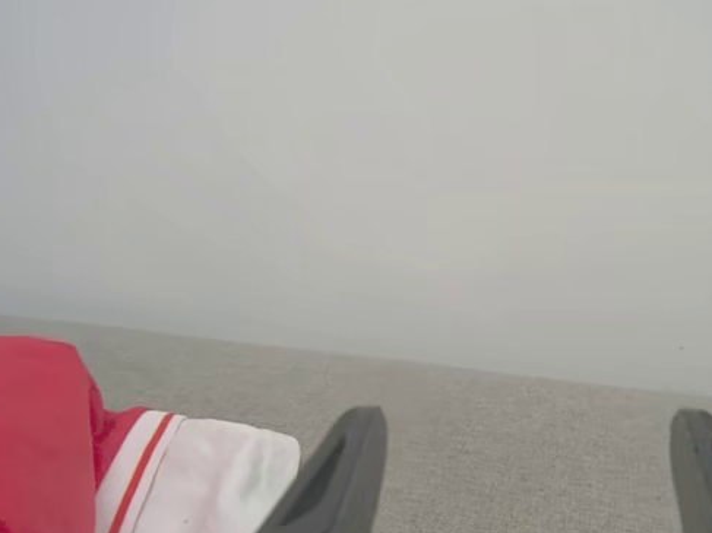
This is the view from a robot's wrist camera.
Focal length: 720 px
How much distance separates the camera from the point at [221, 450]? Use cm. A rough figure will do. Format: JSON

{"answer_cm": 34}

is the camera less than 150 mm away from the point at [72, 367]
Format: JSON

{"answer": false}

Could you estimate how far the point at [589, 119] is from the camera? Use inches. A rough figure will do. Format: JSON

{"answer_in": 21}

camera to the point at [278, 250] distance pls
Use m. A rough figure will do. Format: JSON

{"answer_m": 0.67}

